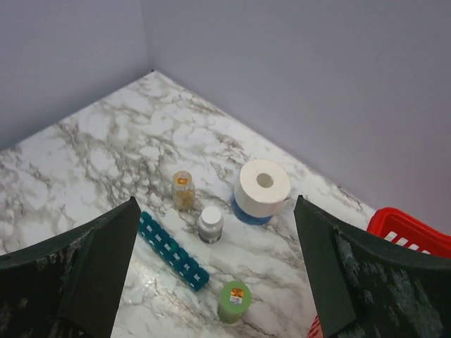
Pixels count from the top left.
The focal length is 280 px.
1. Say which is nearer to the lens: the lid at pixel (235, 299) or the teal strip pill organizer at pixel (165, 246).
the lid
